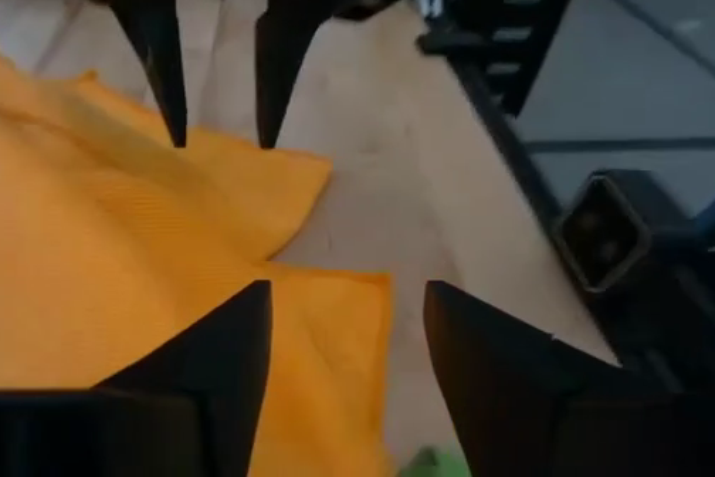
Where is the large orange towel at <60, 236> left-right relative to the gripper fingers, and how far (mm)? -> Looks like 116 mm left.
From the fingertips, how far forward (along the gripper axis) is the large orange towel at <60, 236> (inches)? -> 3.1 in forward.
